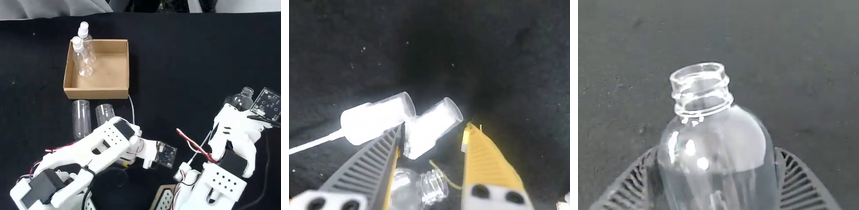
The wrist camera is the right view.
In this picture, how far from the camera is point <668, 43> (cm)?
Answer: I'd say 32.5 cm.
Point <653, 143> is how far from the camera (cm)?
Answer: It's about 27.0 cm away.
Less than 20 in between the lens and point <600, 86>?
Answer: yes
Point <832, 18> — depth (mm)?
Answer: Close to 314 mm.
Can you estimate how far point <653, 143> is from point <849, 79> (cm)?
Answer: It comes to 18.4 cm.
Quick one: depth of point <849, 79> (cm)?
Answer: I'd estimate 27.7 cm.
